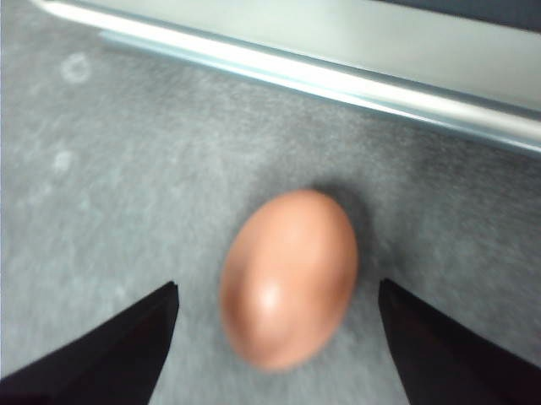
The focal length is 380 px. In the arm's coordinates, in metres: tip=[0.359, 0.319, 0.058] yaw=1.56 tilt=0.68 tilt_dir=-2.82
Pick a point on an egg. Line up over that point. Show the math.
Egg: pixel (290, 278)
Going straight down, the gripper lands at: (280, 292)
Gap right in the image ≈ 0.004 m
Gap up in the image ≈ 0.004 m
Image right, in the arm's axes = (cos(yaw), sin(yaw)) = (cos(1.56), sin(1.56)) = (0.011, 1.000)
Image up, in the arm's axes = (-sin(yaw), cos(yaw)) = (-1.000, 0.011)
Move = gap right × image right + gap up × image up = 0.004 × (0.011, 1.000) + 0.004 × (-1.000, 0.011) = (-0.004, 0.004) m
Target = tip + move = (0.359, 0.319) + (-0.004, 0.004) = (0.355, 0.323) m
Distance to move = √((-0.004)² + 0.004²) = 0.006 m
Lined up before moving (within 0.02 m)? 0.006 < 0.02, so yes
